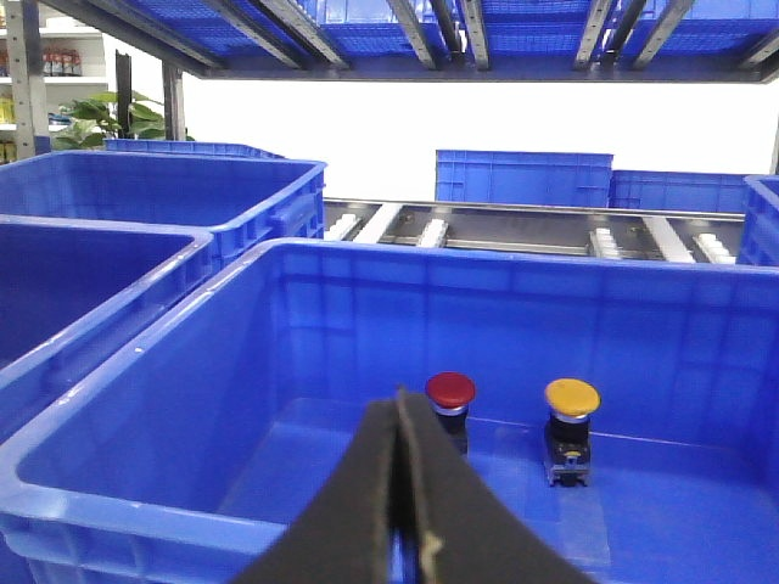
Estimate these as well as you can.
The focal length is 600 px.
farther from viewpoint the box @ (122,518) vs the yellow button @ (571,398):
The yellow button.
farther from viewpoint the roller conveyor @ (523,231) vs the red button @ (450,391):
The roller conveyor.
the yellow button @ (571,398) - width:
3.9 centimetres.
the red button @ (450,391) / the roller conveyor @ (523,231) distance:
80.2 centimetres.
